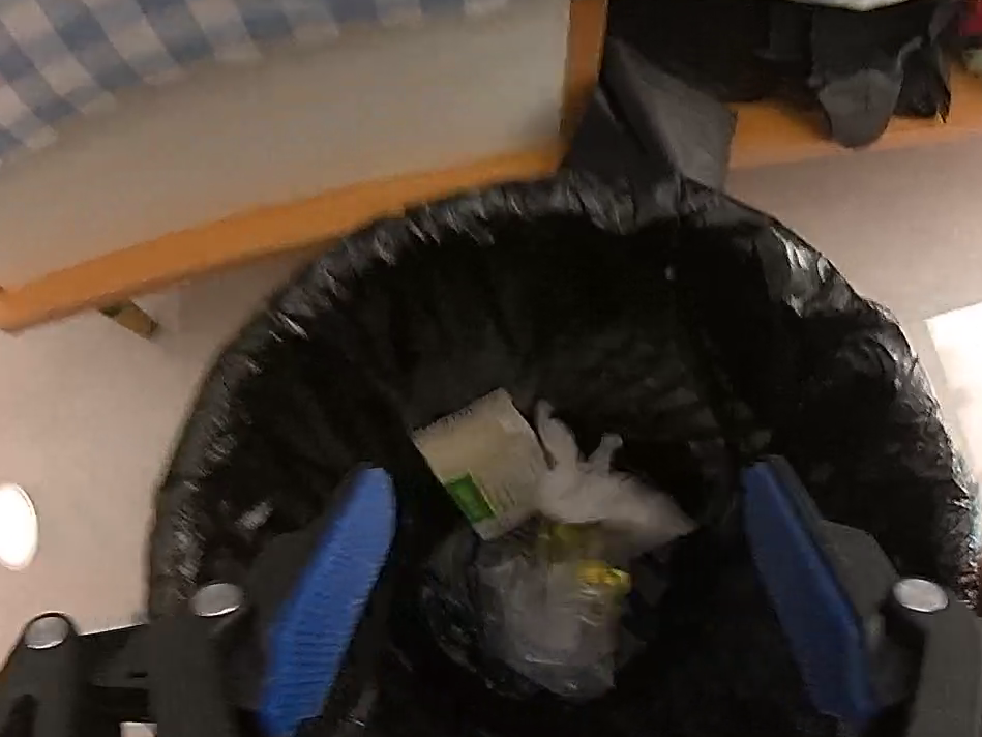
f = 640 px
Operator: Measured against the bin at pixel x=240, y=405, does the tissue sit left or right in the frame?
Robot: right
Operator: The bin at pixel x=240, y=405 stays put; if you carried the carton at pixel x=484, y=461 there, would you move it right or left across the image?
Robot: left
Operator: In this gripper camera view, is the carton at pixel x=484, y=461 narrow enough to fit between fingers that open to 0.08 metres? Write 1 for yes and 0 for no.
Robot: 1
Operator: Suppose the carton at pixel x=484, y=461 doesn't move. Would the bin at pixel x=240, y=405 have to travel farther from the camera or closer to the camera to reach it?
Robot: farther
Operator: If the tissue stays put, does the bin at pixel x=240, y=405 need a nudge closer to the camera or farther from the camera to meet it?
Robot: farther
